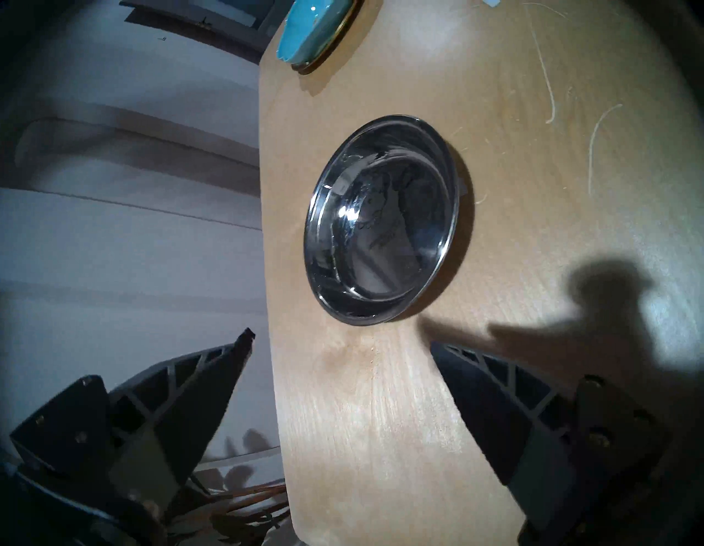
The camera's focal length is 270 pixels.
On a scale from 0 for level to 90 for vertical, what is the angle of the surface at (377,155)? About 54°
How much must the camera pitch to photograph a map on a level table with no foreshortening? About 49°
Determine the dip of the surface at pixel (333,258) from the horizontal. About 51°
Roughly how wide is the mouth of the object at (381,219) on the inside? About 7 inches
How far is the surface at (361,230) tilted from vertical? About 89°
